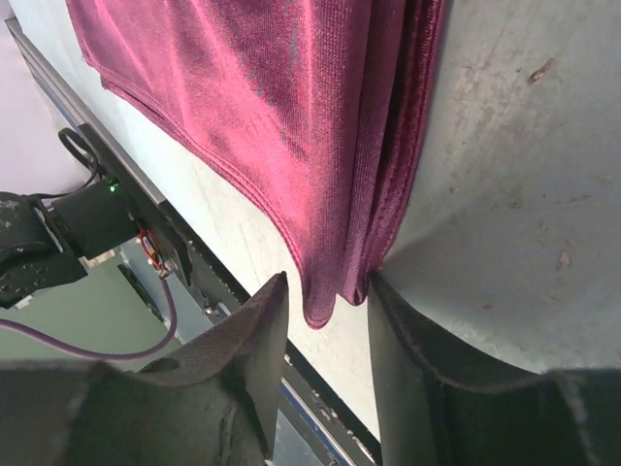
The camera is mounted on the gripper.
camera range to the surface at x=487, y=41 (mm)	76
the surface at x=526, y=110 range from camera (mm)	76
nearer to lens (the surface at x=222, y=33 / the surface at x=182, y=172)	surface at x=222, y=33
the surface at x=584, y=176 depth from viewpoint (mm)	74
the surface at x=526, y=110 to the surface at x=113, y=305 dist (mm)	948
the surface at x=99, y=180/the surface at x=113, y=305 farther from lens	surface at x=113, y=305
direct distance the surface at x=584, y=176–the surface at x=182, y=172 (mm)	239
